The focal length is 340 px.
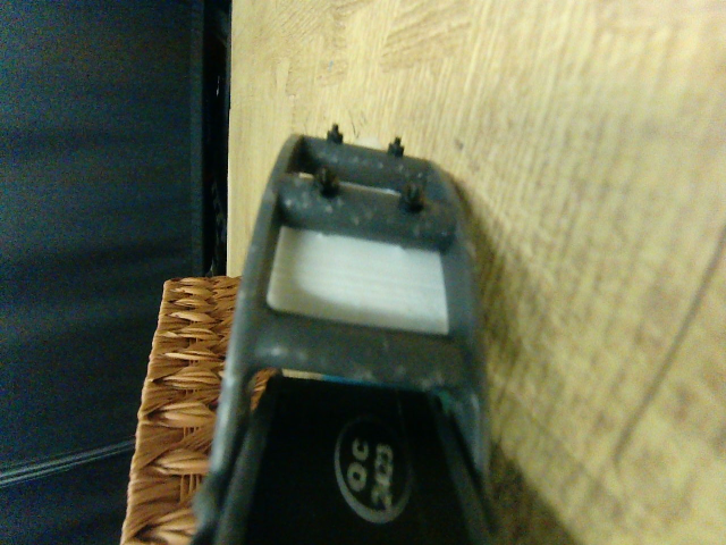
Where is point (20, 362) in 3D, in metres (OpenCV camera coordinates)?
(-0.546, 0.195, 0.523)

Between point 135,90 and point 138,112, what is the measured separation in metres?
0.03

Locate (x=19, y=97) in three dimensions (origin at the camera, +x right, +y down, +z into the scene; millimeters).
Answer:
(-484, -215, 459)

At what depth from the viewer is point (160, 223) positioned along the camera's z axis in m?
0.56

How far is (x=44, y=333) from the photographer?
529 millimetres

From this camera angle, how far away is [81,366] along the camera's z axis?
559 millimetres

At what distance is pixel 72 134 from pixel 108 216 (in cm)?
13.2

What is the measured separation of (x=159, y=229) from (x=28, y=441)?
43.7 cm

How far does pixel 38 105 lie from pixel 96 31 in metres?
0.14

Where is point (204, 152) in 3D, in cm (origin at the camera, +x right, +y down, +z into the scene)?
(-25.1, -15.8, 56.8)

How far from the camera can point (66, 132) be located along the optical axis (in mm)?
490

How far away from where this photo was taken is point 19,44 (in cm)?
44.5

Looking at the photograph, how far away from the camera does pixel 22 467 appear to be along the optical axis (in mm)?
548

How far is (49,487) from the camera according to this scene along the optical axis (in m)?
0.56

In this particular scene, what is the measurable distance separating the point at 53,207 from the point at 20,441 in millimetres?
417

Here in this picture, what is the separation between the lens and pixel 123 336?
0.58 m

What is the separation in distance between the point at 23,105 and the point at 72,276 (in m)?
0.27

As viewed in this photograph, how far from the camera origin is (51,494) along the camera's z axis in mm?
568
